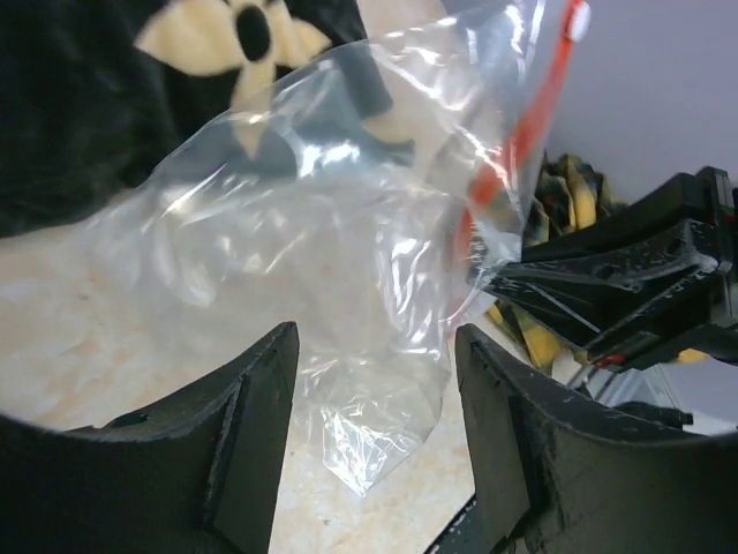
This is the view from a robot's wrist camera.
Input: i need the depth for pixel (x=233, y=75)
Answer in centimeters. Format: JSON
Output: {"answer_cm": 29.7}
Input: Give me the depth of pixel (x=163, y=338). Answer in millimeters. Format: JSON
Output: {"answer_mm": 349}
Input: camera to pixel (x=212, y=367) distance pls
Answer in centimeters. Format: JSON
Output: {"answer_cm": 36.3}
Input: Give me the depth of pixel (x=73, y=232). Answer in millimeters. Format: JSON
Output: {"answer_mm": 335}
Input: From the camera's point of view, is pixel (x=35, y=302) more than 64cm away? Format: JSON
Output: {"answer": false}
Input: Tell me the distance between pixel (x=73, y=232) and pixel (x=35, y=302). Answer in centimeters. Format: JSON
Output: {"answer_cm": 5.8}
